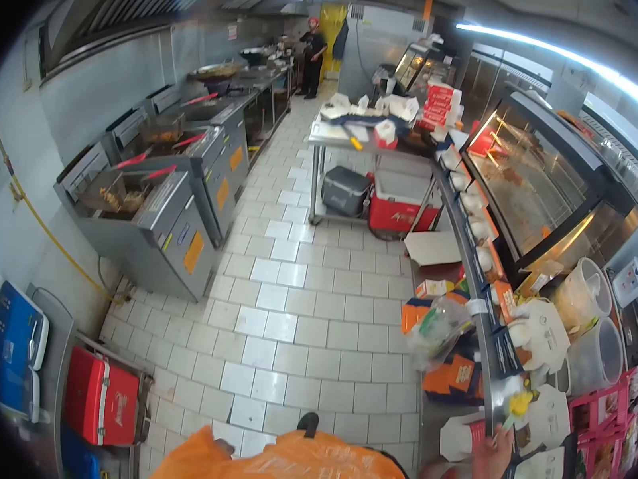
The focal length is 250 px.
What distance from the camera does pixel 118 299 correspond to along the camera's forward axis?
4.460 ft

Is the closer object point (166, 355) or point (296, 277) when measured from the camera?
point (166, 355)

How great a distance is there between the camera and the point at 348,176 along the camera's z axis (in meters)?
1.649

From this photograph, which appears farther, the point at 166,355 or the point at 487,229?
the point at 166,355

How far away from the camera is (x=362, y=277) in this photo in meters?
1.770

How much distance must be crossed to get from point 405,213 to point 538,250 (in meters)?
1.173

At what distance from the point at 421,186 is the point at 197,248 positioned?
4.980ft

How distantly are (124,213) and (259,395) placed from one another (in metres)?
1.190

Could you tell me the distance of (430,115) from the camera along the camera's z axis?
1418 millimetres

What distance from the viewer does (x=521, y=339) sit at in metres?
0.566

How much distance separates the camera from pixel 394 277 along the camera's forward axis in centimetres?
175.1

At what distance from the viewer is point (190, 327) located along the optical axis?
1.269 m

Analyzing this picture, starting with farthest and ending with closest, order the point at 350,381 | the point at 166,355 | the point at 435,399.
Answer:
the point at 350,381
the point at 166,355
the point at 435,399

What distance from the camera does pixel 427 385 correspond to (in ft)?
3.106

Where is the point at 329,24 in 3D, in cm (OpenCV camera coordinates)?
(7.1, -275.6, 224.7)

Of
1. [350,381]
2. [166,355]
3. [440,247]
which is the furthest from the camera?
[440,247]

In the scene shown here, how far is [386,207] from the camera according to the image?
5.709 ft

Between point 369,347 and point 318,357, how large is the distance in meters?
0.329

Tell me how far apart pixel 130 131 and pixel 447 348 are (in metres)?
2.085

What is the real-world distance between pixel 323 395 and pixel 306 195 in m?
1.628

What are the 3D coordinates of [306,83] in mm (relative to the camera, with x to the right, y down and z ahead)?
(-249, -2522, 3408)

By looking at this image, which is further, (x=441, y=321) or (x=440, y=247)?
(x=440, y=247)

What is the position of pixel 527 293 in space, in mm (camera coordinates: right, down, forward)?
(865, 228, 730)
